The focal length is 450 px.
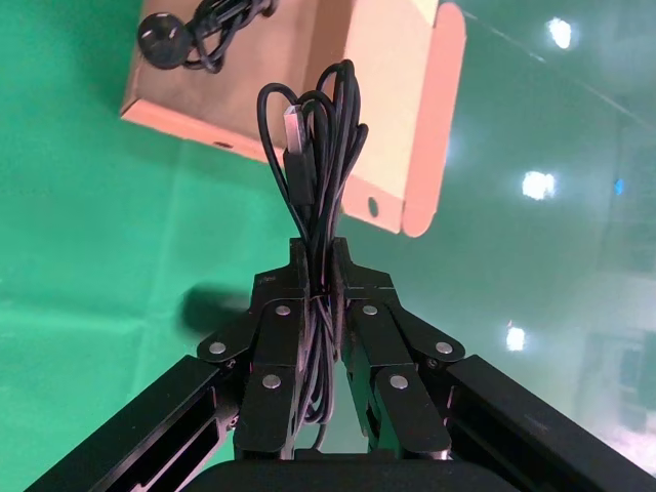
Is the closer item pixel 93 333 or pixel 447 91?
pixel 93 333

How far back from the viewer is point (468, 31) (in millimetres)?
636

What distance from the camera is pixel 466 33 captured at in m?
0.63

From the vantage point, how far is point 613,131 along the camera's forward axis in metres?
0.91

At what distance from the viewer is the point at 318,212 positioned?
0.14 m

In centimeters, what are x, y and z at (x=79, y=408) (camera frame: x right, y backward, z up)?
(-21.1, -35.9, -13.8)

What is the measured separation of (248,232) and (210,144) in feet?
0.30

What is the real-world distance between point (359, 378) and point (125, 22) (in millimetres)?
384

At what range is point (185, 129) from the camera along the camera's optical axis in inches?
14.74

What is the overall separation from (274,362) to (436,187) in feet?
1.76

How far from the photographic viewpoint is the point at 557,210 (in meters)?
0.80

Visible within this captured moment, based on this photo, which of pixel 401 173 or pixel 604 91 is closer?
pixel 401 173

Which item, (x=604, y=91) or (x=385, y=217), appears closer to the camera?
(x=385, y=217)

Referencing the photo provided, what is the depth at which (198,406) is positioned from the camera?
0.09m

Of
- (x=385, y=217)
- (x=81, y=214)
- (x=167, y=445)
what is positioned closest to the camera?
(x=167, y=445)

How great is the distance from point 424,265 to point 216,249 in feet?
0.98

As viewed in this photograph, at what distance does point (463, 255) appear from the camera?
656mm

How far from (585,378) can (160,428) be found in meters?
1.01

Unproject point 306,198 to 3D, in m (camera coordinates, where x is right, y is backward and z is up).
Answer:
(-0.007, -0.143, 0.015)

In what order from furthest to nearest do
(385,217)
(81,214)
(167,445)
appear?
1. (385,217)
2. (81,214)
3. (167,445)

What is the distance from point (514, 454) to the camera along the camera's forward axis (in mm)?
86

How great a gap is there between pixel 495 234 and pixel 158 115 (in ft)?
1.74

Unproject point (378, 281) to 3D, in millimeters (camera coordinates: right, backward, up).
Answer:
(14, -129, -10)
